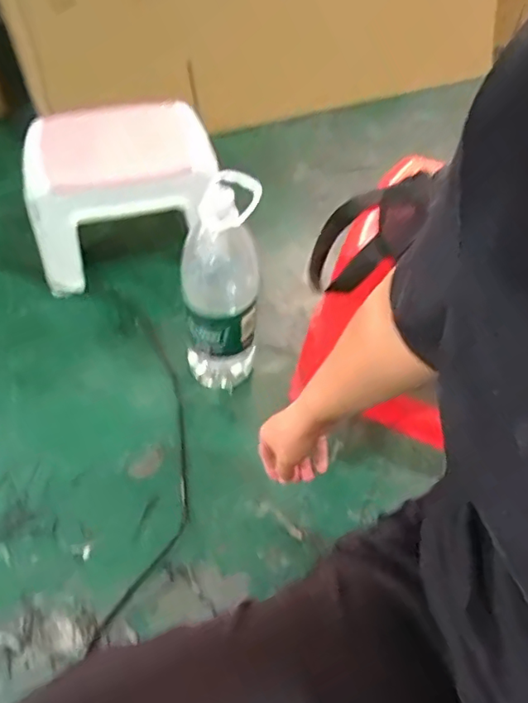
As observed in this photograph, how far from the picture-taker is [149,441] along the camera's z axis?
89.1 cm

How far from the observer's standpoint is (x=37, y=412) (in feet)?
2.706

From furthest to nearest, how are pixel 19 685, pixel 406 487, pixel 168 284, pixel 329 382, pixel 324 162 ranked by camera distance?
pixel 324 162, pixel 168 284, pixel 406 487, pixel 19 685, pixel 329 382

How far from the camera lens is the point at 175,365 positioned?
0.927m

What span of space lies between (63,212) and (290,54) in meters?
0.838

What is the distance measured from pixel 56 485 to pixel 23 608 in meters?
0.154

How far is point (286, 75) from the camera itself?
140.5cm

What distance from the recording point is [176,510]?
0.744m

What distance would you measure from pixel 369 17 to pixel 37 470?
130.7 cm

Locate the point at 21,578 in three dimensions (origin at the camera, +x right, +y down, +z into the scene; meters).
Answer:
(-0.297, 0.278, 0.675)

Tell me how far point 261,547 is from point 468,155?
0.589 m

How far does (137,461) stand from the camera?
2.589 ft

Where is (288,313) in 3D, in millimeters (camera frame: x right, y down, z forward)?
(43, -67, 965)

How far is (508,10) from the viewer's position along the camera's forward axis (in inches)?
53.62

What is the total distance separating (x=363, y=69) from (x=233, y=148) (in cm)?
59.6

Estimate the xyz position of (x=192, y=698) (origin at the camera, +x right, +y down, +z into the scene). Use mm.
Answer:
(-32, 155, 246)

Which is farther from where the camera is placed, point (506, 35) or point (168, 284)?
point (506, 35)

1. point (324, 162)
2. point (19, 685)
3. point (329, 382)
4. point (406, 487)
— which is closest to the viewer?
point (329, 382)

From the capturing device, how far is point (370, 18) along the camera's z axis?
4.526 feet

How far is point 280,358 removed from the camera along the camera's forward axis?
872 millimetres

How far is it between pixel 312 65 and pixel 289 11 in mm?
164

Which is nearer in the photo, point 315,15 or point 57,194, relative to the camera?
point 57,194

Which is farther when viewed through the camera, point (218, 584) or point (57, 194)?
point (57, 194)
